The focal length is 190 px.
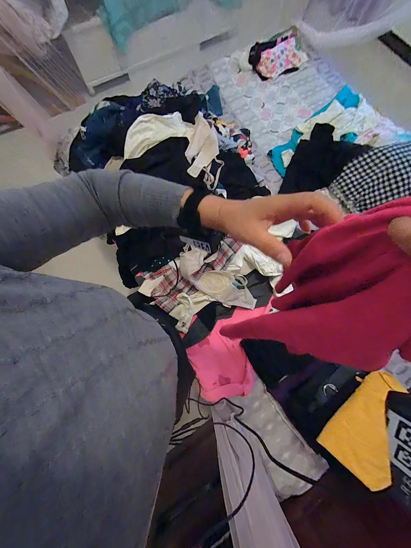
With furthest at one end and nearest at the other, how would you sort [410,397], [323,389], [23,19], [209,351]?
1. [23,19]
2. [209,351]
3. [323,389]
4. [410,397]

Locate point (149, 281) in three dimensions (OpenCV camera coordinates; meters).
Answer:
(-0.270, 0.037, 0.903)

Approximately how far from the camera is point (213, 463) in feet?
2.812

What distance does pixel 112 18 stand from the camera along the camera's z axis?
1406 mm

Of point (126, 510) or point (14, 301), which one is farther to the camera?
point (14, 301)

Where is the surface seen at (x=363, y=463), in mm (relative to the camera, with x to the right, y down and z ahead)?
(437, 524, 518)

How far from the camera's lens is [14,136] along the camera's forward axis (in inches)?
68.13

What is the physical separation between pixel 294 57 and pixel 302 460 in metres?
2.138

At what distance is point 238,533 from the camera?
1.361 ft

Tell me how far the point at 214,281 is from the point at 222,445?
0.598 m

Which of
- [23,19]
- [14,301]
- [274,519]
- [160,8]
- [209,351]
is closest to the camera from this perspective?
[14,301]

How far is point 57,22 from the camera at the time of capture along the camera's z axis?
135.2 cm

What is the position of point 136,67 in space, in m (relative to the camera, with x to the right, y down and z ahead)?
(-0.673, -2.025, 1.841)

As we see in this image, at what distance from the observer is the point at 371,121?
1.102m

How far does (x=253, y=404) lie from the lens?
2.625 ft

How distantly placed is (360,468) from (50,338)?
822mm

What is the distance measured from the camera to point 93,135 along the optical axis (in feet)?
3.329

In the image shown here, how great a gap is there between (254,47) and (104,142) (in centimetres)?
107.3

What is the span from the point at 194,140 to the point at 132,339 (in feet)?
2.824

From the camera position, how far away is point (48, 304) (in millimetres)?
183

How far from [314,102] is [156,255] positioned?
4.583 feet

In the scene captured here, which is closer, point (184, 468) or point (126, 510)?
point (126, 510)

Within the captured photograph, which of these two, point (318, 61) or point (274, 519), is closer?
point (274, 519)
